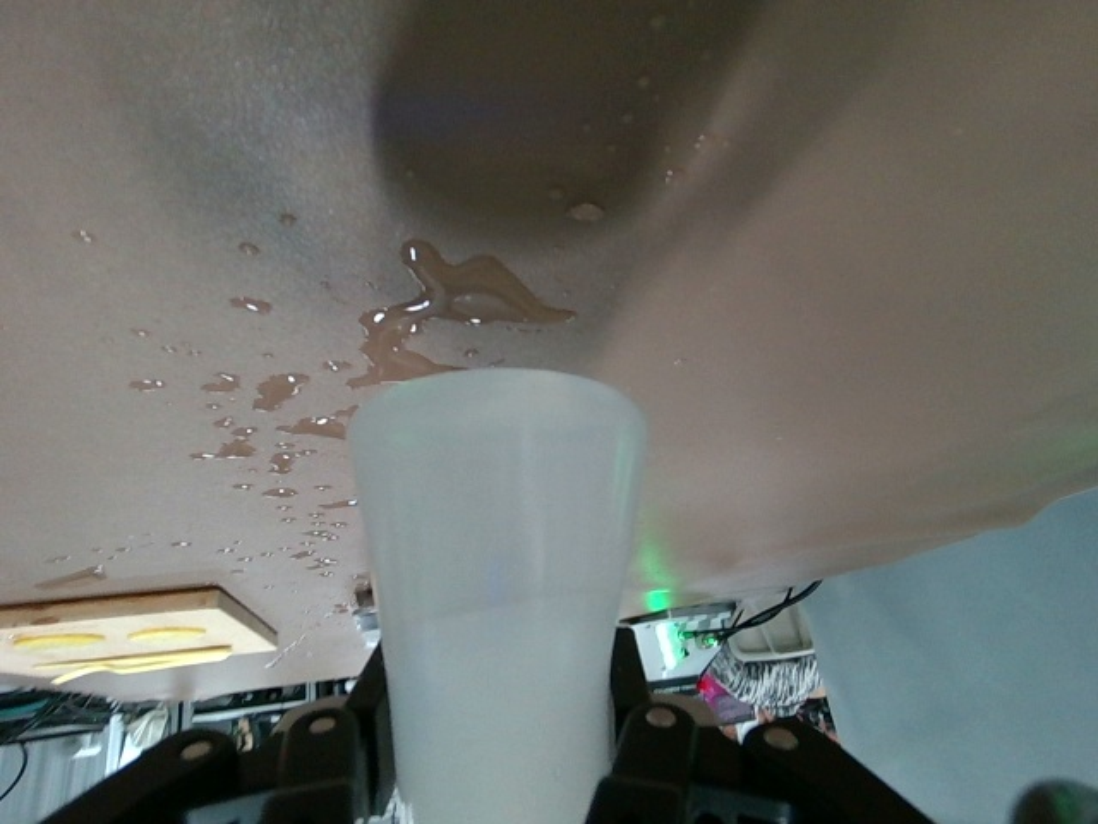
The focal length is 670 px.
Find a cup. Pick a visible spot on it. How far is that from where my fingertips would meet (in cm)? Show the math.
Where the fingertips would meet: at (509, 656), depth ≈ 16.4 cm
Cup: at (498, 472), depth ≈ 12.6 cm
Ahead = object depth - fingertip depth = 12.6 - 16.4 = -3.8 cm
Right of the fingertips ≈ 0.0 cm
Down from the fingertips ≈ -4.9 cm
Straight-line distance = √(ahead² + right² + down²) = √((-3.8)² + 0.0² + (-4.9)²) = 6.2 cm
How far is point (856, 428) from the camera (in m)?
0.363
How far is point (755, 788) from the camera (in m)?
0.103
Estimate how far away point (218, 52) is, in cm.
11.4
